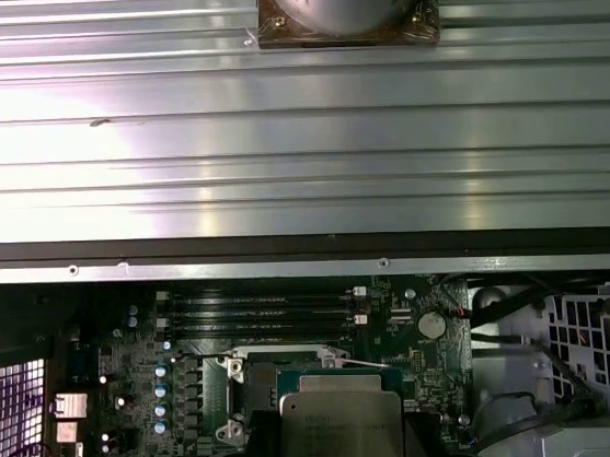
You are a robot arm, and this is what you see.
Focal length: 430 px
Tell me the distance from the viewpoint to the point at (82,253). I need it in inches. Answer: 7.6 in
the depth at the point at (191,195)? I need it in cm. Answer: 38.3 cm
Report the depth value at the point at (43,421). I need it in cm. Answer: 29.3 cm
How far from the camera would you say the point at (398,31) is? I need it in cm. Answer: 38.3 cm
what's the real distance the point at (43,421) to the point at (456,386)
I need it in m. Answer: 0.296 m
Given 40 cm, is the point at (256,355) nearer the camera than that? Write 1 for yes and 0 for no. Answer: 1
